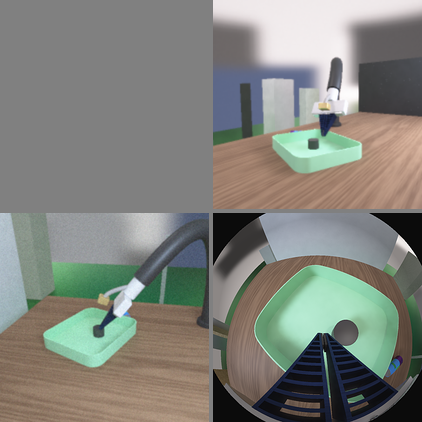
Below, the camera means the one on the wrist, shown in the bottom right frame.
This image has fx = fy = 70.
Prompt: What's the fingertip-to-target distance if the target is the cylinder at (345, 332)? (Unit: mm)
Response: 42

